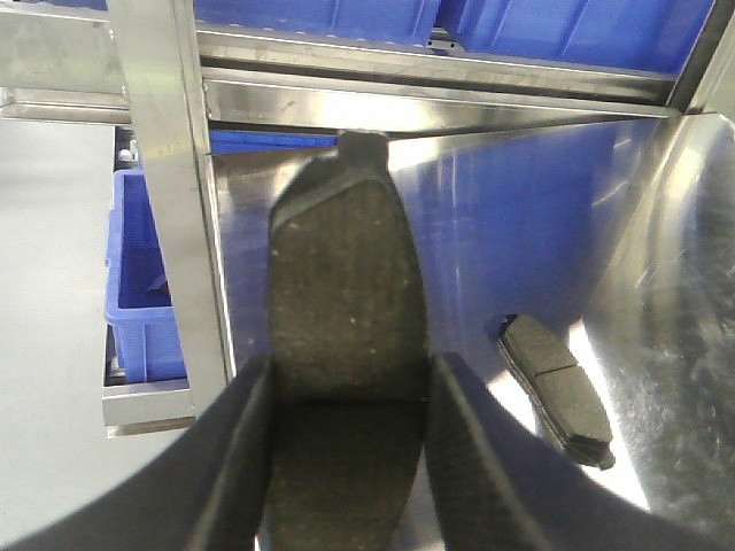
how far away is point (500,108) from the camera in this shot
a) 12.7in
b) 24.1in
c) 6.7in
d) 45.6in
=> b
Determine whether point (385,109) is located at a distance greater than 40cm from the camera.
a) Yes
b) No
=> a
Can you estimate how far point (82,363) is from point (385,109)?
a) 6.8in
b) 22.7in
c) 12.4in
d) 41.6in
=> d
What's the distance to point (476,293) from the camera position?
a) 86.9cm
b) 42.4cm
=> b
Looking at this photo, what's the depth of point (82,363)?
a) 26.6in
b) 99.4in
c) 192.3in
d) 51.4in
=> d
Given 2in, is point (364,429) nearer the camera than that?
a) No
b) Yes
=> a
